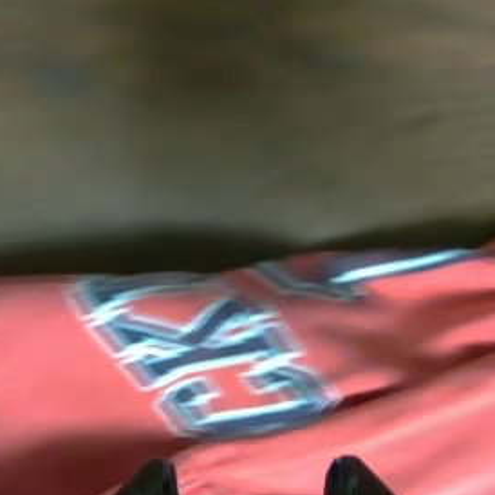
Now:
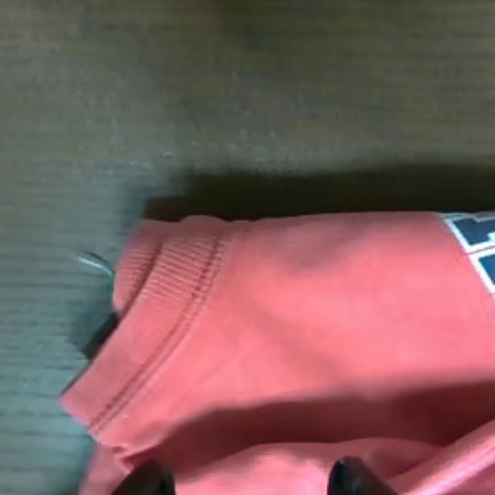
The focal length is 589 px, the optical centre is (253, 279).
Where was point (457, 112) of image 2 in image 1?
[262, 187]
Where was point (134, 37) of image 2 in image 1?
out of view
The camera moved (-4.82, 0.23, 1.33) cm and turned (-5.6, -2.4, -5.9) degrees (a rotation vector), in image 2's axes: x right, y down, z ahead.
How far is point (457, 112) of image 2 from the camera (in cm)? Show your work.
Match in image 1: (262, 187)
Lens distortion: small
With the camera's turn undone = (262, 187) rotated by (5.6, 2.4, 5.9) degrees = (300, 130)
Shift in x = 300 − 457 = -157 px
Pixels from centre = 300 − 253 = 47 px
Depth = (focal length × move right − pixels from centre × move ahead) ÷ shift = (589 × (-4.82) − 47 × 1.33) ÷ (-157) = (-2838.98 − 62.51) ÷ (-157) = -2901.49 ÷ (-157) = 18.5 cm
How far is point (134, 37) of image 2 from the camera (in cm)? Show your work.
Match in image 1: out of view, so can't triangulate
Estimated depth ≈ 17.2 cm
